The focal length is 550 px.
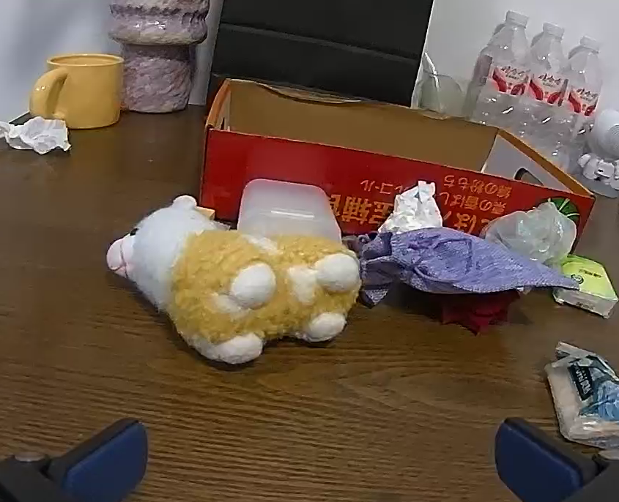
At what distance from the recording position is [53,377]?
0.239m

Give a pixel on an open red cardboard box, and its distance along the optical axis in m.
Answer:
(326, 172), 0.407 m

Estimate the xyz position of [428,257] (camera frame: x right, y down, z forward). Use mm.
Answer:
(72, 4, 327)

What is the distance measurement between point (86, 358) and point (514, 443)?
0.210 m

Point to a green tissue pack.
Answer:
(590, 285)

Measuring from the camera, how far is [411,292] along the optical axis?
372 mm

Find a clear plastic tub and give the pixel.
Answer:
(286, 208)

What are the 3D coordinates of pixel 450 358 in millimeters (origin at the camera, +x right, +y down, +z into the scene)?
(83, 62, 310)

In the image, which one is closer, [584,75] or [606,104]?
[584,75]

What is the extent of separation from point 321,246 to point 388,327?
0.250 feet

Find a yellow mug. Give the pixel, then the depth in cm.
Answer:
[84, 91], 57.0 cm

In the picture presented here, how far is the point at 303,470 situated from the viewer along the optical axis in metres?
0.219

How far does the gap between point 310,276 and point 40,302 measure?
0.158m

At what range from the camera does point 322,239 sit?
29.3cm

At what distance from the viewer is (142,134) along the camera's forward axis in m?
0.603

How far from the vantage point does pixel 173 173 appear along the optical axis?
50.5 cm

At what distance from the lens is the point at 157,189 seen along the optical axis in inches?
18.30

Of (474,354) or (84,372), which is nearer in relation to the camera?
(84,372)

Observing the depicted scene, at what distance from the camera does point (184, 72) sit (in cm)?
69.5

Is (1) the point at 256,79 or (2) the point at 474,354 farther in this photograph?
(1) the point at 256,79

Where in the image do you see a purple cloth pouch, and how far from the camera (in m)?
(443, 256), 0.330 m

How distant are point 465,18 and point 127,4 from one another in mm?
475
